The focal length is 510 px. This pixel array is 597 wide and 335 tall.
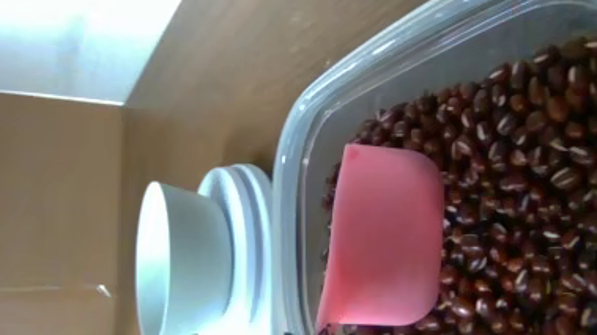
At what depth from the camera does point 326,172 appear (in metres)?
0.210

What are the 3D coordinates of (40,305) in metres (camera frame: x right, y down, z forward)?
(-0.525, 0.283, 1.067)

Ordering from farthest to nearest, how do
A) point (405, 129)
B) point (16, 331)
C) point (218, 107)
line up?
point (16, 331)
point (218, 107)
point (405, 129)

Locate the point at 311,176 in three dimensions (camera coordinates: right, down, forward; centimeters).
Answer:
(0.6, 0.4, 21.0)

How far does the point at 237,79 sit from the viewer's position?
503mm

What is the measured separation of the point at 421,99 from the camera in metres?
0.170

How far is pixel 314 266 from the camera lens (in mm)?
206

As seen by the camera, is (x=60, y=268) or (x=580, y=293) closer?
(x=580, y=293)

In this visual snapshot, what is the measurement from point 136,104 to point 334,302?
1.012 meters

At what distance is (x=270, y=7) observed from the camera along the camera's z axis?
44.0 cm

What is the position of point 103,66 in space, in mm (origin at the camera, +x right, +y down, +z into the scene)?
(-366, -190, 991)

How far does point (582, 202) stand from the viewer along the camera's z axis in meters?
0.126

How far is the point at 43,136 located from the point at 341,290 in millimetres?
1168

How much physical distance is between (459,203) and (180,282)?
222 mm

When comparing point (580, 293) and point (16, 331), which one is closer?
point (580, 293)

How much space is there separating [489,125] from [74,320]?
1.126 m

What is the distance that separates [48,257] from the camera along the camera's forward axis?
1090 millimetres

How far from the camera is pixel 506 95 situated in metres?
0.144

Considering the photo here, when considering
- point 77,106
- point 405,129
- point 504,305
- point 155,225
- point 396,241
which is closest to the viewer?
point 396,241

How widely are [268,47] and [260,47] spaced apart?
0.057ft

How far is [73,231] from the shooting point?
3.666 feet

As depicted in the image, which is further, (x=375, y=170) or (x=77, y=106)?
(x=77, y=106)

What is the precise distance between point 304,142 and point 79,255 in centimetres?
104.0
